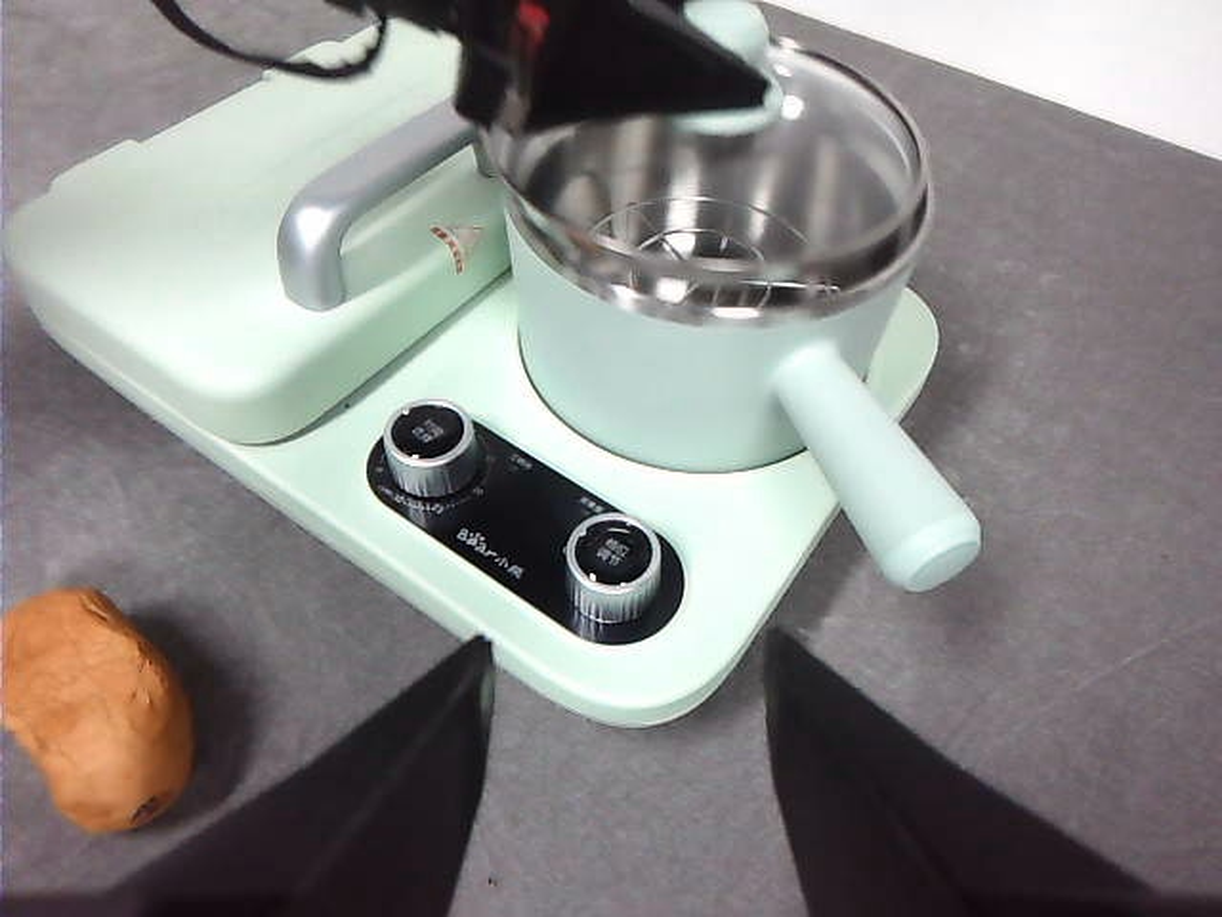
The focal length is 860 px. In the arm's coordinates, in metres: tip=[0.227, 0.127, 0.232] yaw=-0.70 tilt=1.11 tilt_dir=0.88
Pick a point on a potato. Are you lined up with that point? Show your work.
Potato: pixel (96, 702)
Going straight down, the gripper lands: below the image
Offset right in the image ≈ -0.174 m
Offset up in the image ≈ 0.070 m
Image right, in the arm's axes = (cos(yaw), sin(yaw)) = (cos(-0.70), sin(-0.70)) = (0.765, -0.644)
Image up, in the arm's axes = (-sin(yaw), cos(yaw)) = (0.644, 0.765)
Move = offset right × image right + offset up × image up = -0.174 × (0.765, -0.644) + 0.070 × (0.644, 0.765) = (-0.088, 0.166) m
Target = tip + move = (0.227, 0.127) + (-0.088, 0.166) = (0.139, 0.293) m
Length of the move = √((-0.088)² + 0.166²) = 0.188 m
Lined up (within 0.02 m)? 0.188 ≥ 0.02, so no
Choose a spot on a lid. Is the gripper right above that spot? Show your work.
Lid: pixel (680, 220)
Going straight down, the gripper lands: below the image
Offset right in the image ≈ 0.021 m
Offset up in the image ≈ 0.264 m
Image right, in the arm's axes = (cos(yaw), sin(yaw)) = (cos(-0.70), sin(-0.70)) = (0.765, -0.644)
Image up, in the arm's axes = (-sin(yaw), cos(yaw)) = (0.644, 0.765)
Move = offset right × image right + offset up × image up = 0.021 × (0.765, -0.644) + 0.264 × (0.644, 0.765) = (0.186, 0.188) m
Target = tip + move = (0.227, 0.127) + (0.186, 0.188) = (0.413, 0.315) m
Length of the move = √(0.186² + 0.188²) = 0.264 m
Lined up (within 0.02 m)? 0.264 ≥ 0.02, so no
